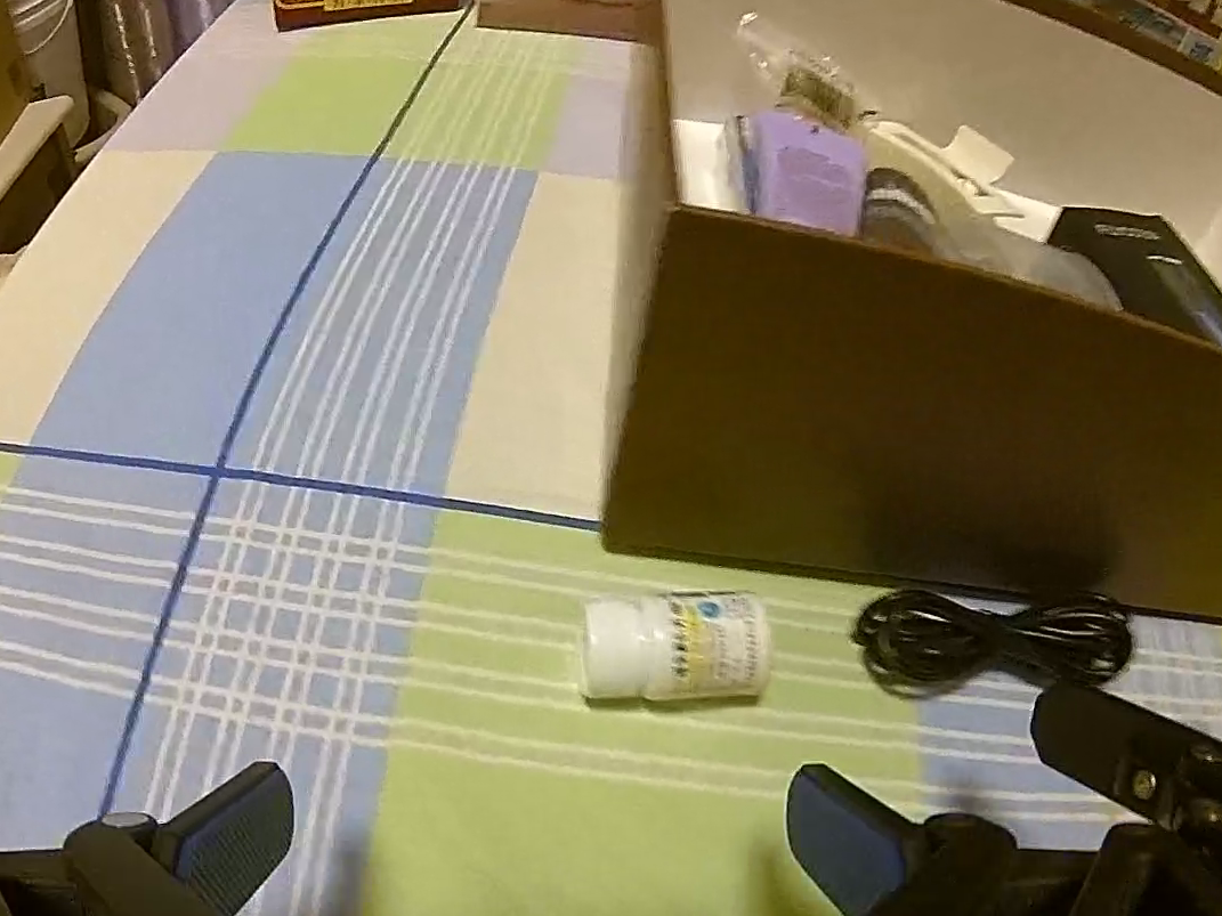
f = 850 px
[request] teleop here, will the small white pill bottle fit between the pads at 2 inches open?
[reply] yes
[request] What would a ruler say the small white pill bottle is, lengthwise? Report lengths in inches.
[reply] 1.9 inches
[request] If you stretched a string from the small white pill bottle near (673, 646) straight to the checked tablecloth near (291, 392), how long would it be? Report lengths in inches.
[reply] 5.9 inches
